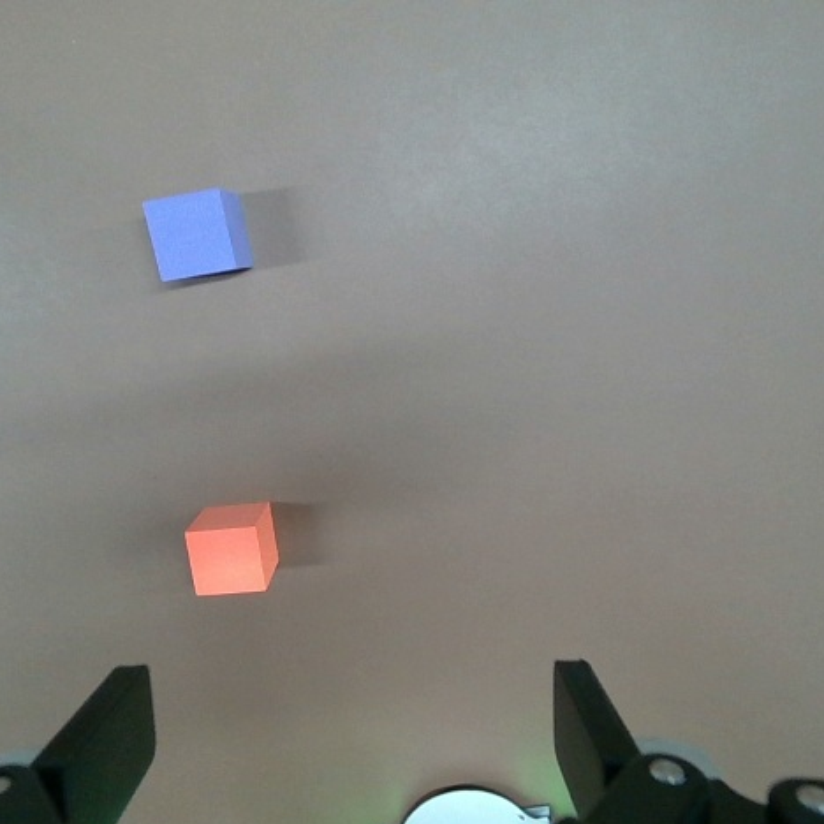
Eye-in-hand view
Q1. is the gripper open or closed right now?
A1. it's open, with its two fingers spread wide apart.

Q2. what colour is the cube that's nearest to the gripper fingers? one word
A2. orange

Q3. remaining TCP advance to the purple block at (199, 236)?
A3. 367 millimeters.

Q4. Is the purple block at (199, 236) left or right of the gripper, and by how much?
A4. 135 millimeters left.

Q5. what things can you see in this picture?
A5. a blue cube, an orange cube, two black gripper fingers and part of a white rounded object on a plain grey-brown surface.

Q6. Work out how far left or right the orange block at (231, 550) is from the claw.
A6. 127 millimeters left.

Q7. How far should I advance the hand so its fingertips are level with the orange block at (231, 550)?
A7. 408 millimeters.

